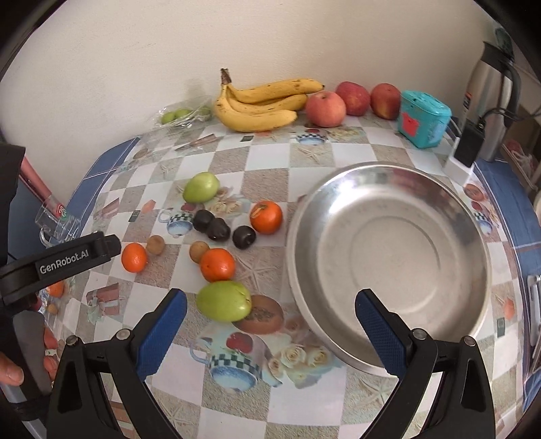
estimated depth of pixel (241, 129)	35.8 cm.
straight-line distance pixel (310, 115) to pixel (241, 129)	13.2 cm.
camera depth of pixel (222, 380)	15.8 cm.
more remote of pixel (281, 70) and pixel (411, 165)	Pixel (281, 70).
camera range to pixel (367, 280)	18.8 cm.
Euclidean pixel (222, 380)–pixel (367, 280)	17.5 cm.
